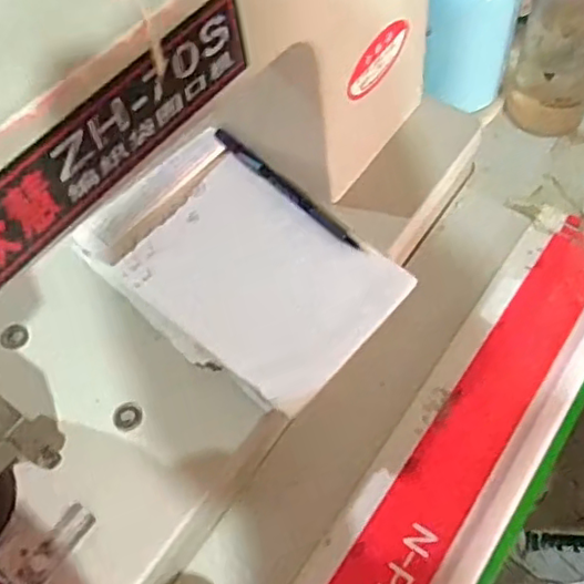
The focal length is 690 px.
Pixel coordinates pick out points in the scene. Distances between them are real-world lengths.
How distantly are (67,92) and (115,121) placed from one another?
0.094 ft

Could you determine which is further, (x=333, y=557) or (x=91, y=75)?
(x=333, y=557)

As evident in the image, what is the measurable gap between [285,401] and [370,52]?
0.223 metres

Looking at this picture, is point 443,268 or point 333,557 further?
point 443,268

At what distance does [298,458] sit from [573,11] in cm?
37.4

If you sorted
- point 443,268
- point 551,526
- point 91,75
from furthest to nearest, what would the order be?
point 551,526 → point 443,268 → point 91,75

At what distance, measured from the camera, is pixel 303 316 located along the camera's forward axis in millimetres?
448

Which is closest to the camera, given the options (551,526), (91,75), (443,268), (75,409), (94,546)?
(91,75)

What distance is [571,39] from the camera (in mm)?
508

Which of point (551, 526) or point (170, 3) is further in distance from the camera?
point (551, 526)

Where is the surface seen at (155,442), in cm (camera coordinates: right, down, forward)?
(-8.0, 8.9, 41.7)

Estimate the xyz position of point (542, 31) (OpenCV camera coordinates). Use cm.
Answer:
(19.1, -19.8, 51.8)

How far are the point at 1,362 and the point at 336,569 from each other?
24.3 centimetres

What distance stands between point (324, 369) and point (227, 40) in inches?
8.06

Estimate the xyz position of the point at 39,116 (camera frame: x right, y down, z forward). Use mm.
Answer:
(-90, -62, 254)

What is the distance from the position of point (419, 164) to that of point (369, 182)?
1.54 inches

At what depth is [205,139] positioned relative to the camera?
50.9cm

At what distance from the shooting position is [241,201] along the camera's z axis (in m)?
0.486

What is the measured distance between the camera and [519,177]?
1.849 feet

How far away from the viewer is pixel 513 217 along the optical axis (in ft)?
1.775

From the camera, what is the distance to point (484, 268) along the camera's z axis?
1.694 ft

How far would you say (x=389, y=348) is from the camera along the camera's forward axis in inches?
19.22

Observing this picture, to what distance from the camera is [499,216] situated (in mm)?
543
